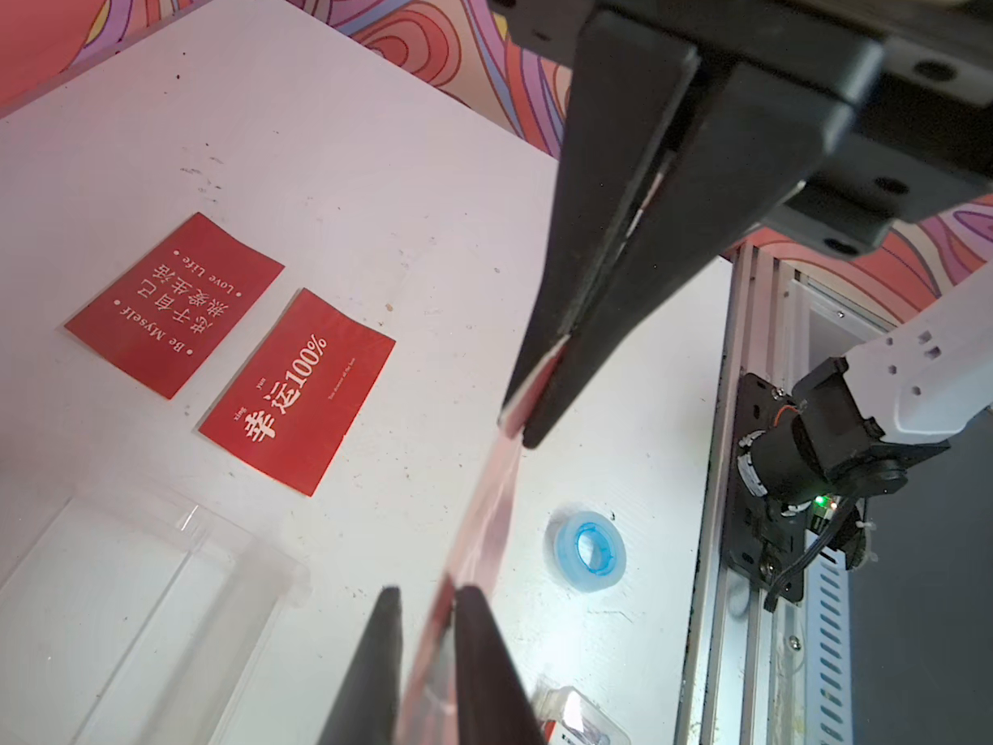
The card at (283, 415) less wide than 7 in?
Yes
The card at (283, 415) length? (Unit: inches) Digits only.
5.5
